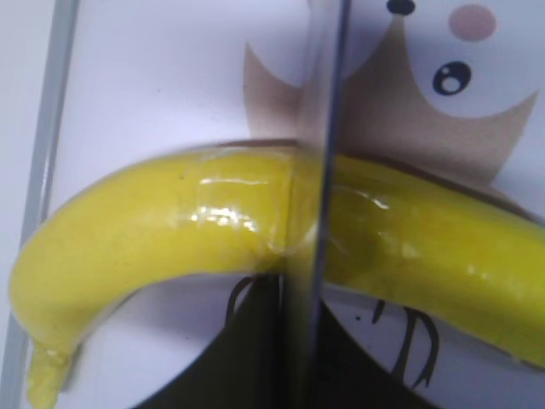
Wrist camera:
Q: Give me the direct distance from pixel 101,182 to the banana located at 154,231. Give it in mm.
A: 20
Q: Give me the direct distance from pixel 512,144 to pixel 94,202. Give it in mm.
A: 116
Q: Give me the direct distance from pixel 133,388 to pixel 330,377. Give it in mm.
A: 91
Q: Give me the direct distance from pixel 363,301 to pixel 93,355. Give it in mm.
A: 87
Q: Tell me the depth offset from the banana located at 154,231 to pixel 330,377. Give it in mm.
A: -29
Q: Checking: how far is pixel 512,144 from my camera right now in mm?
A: 123
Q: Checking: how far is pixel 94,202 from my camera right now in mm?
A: 101
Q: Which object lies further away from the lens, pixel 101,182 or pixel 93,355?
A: pixel 93,355
